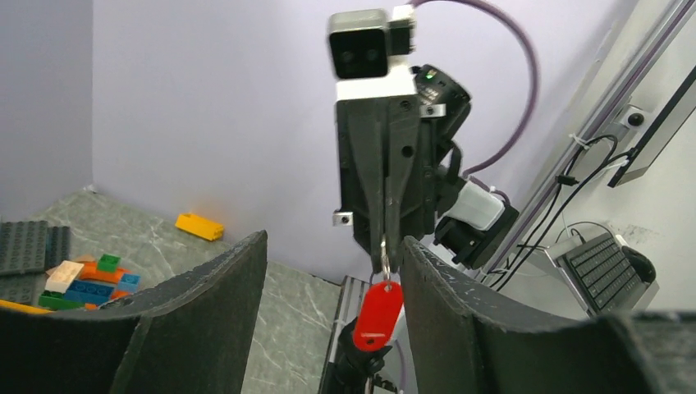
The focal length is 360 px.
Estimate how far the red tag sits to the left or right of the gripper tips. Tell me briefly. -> Around 2.4 centimeters right.
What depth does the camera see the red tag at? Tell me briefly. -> Maybe 19.1 centimeters.
